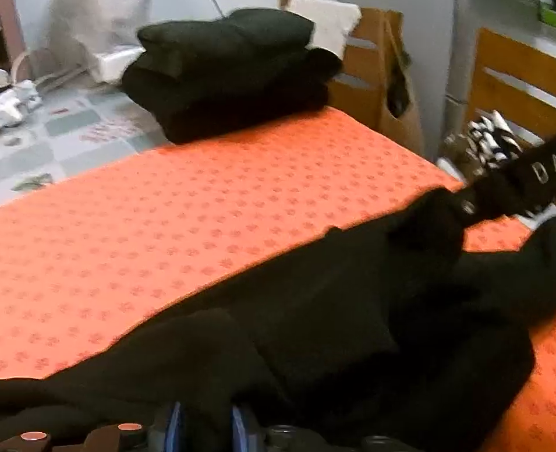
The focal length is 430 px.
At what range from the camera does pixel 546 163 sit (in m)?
0.113

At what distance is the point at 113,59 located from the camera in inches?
29.47

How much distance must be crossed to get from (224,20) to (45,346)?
0.505m

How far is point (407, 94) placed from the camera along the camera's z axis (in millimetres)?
1011

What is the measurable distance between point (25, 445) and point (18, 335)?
0.258 meters

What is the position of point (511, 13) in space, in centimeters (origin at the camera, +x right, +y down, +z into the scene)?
(81.0, -74.3, 119.0)

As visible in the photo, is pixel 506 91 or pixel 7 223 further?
pixel 506 91

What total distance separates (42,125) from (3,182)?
21.5 centimetres

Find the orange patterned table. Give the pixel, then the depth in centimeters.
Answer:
(96, 259), 35.7 centimeters

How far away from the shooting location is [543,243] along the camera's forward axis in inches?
12.84

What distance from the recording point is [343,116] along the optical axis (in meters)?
0.641

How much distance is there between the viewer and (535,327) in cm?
30.0

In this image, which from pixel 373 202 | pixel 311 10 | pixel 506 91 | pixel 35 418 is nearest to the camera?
pixel 35 418

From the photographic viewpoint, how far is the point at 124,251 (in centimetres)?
36.5

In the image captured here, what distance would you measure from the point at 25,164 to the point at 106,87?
35.6 centimetres

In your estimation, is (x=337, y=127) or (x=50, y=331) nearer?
(x=50, y=331)

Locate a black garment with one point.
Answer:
(329, 341)

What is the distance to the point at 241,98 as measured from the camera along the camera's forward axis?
53.4 cm

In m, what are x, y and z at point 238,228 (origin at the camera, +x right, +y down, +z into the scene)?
(-0.036, 0.002, 0.394)
